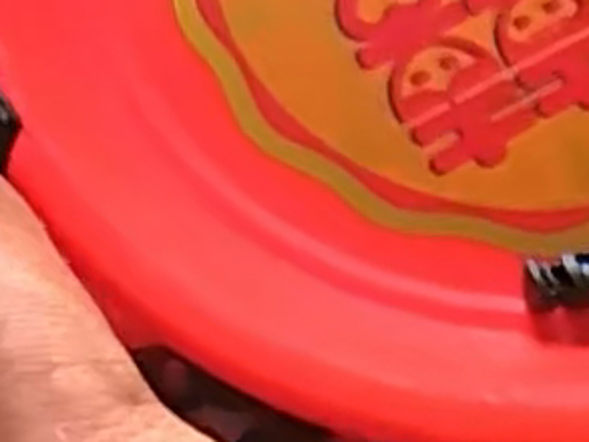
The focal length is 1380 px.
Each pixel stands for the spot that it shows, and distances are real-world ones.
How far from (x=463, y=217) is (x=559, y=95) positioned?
0.119 ft

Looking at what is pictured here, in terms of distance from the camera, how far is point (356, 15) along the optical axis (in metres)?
0.315

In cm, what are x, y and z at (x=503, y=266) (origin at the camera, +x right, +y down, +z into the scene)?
(4.5, 1.0, 30.2)

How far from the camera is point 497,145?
30.8cm

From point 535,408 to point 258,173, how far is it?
8.0 cm

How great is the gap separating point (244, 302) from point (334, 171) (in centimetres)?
4.3

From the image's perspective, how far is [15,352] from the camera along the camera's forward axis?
8.66 inches

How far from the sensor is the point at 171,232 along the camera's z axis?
0.939 ft

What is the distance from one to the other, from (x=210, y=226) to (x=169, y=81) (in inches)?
1.46

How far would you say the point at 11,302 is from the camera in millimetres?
226

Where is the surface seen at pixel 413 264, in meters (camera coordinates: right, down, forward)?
(0.026, 0.009, 0.303)

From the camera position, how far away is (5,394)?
8.53 inches

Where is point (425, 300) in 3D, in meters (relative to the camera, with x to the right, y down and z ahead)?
(0.028, 0.017, 0.297)

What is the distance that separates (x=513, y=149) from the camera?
1.011ft

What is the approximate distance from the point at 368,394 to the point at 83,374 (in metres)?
0.069

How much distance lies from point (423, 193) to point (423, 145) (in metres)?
0.011

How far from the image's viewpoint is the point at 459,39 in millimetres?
315

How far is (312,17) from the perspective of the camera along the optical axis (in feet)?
1.037
